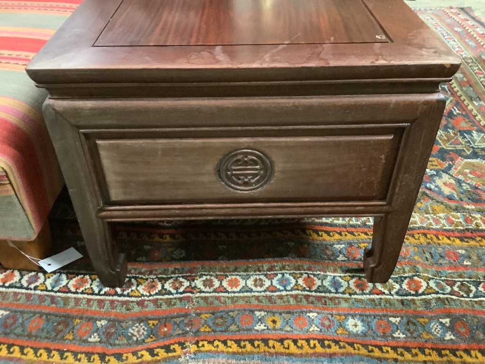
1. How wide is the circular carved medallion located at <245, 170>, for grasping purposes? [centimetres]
7.7
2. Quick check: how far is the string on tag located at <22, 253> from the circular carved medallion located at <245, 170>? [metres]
0.419
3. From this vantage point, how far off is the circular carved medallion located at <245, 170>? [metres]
0.752
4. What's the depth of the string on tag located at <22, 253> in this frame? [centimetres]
90.3
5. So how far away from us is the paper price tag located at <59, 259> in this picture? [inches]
37.0
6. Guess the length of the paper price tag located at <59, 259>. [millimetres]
70
